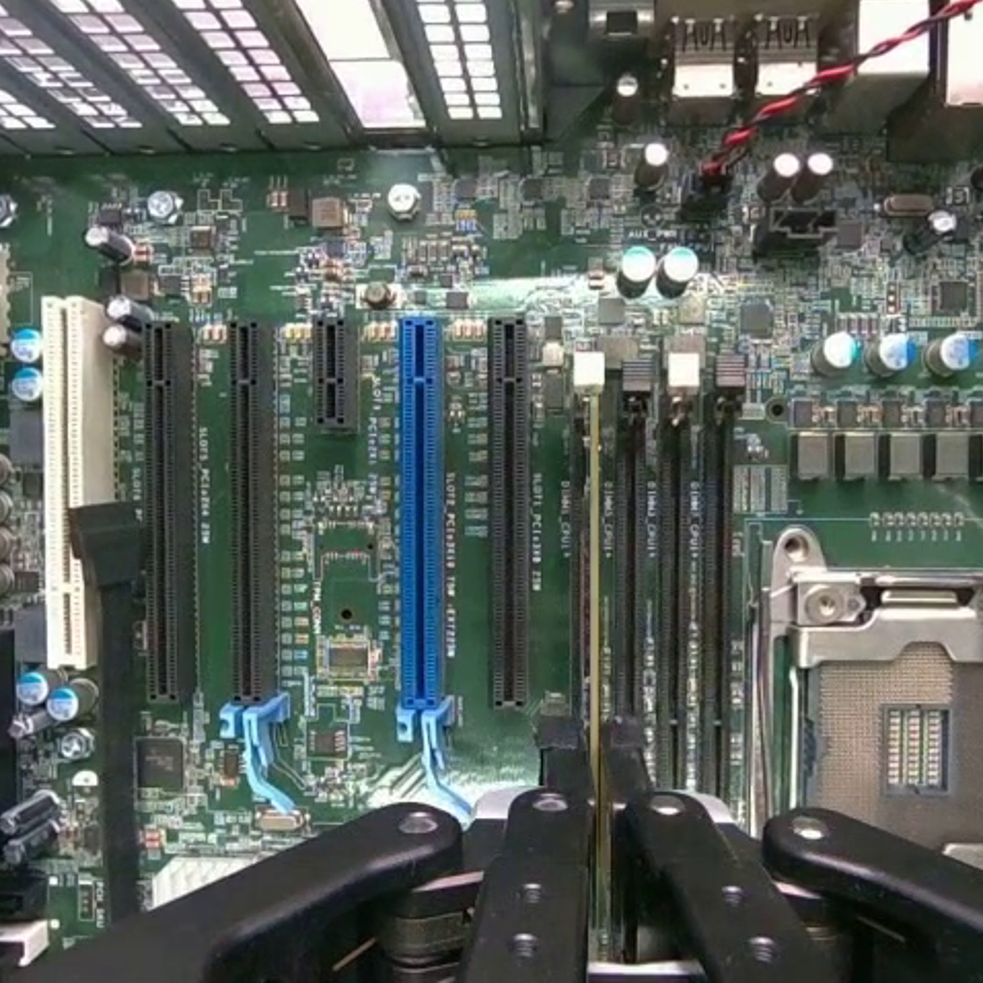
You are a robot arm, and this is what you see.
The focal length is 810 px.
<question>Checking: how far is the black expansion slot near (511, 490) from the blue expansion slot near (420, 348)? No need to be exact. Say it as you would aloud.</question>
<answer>thirty-nine millimetres</answer>
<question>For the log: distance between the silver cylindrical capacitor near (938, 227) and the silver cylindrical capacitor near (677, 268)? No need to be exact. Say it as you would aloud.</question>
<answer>fifty-eight millimetres</answer>
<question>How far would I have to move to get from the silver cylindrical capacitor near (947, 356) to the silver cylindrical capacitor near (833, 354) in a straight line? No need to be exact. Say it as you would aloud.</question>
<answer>twenty-five millimetres</answer>
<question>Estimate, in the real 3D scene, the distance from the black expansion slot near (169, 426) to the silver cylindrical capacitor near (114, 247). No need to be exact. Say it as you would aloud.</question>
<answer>forty-four millimetres</answer>
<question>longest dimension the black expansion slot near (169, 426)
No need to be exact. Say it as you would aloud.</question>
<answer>ninety millimetres</answer>
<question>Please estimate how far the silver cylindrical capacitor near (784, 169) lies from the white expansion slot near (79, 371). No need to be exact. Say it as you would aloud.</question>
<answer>one hundred sixty-six millimetres</answer>
